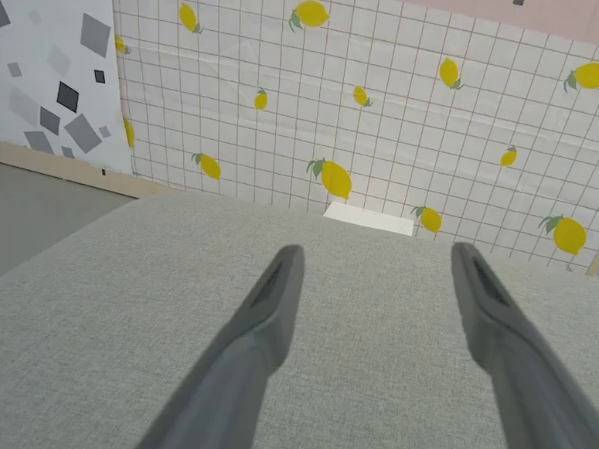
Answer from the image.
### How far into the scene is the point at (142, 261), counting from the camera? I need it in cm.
Approximately 35.0 cm.

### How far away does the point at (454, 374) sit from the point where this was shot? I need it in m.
Approximately 0.242 m.

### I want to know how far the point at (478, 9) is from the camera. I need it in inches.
Approximately 26.9 in.

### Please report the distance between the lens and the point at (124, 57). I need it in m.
Approximately 0.966 m.

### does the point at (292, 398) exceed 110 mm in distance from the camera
Yes.

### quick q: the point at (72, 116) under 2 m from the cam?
Yes.

